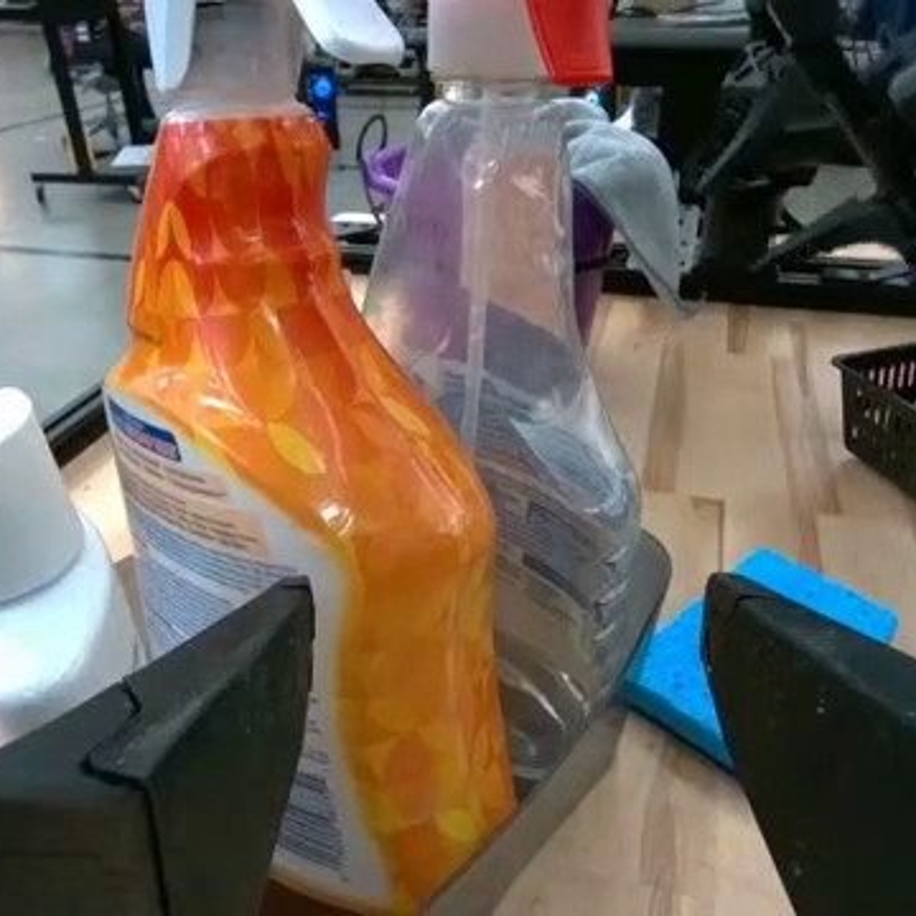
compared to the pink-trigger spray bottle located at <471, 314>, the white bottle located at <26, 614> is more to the left in this shot.
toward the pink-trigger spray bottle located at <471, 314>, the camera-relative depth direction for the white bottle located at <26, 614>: farther
